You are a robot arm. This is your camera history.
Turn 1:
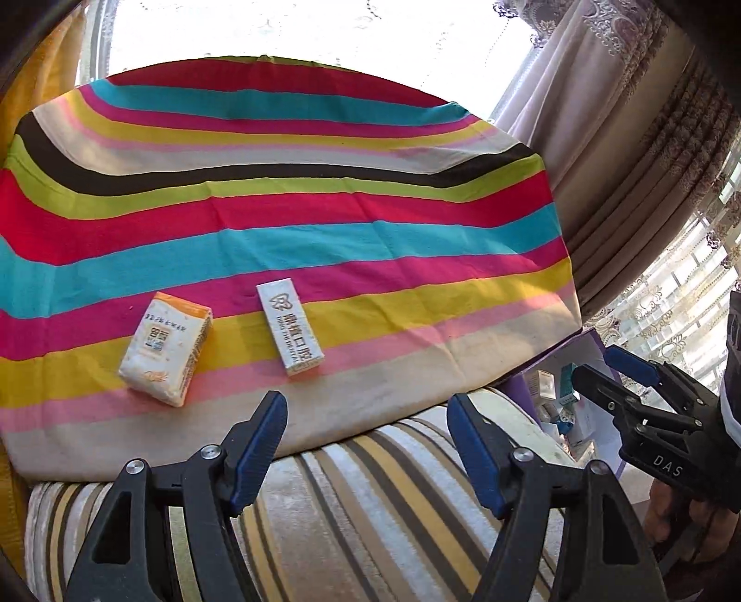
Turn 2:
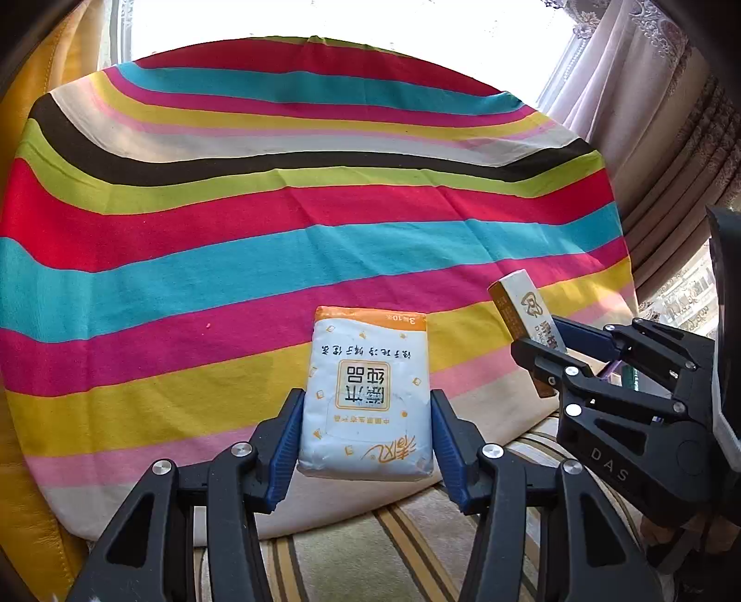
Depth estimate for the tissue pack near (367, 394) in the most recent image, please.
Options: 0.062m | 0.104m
0.104m
